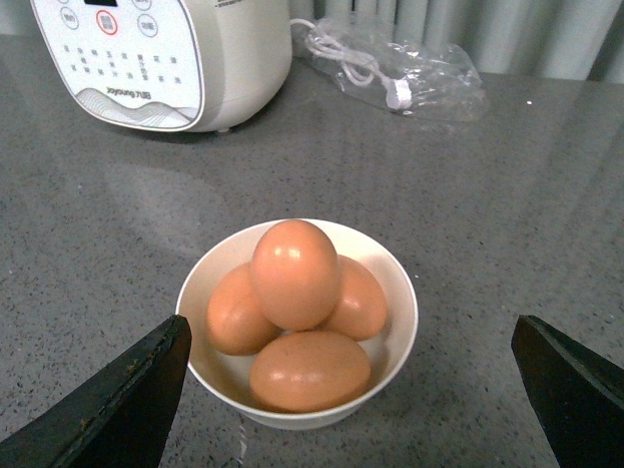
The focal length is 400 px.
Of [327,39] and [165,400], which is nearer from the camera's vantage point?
[165,400]

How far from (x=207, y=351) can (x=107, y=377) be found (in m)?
0.127

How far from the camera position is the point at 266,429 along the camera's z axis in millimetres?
195

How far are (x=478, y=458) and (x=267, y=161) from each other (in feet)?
0.927

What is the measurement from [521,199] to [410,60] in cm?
19.5

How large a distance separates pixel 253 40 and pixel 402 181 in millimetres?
180

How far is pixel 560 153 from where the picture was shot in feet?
1.267

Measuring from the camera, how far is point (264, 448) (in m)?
0.189

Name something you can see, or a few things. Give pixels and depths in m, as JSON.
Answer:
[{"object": "bowl", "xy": [396, 292], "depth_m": 0.209}]

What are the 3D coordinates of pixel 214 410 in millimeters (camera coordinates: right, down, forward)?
(-50, 90, 202)

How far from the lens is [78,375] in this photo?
8.53 inches

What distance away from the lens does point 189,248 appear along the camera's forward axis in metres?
0.289

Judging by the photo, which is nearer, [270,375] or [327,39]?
[270,375]

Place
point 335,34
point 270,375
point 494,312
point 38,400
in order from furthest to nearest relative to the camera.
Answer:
point 335,34, point 494,312, point 38,400, point 270,375

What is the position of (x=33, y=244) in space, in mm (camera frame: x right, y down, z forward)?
(-208, 7, 294)

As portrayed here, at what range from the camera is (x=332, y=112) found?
44.9 centimetres

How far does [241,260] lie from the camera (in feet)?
0.750

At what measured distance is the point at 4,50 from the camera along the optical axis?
0.607 m
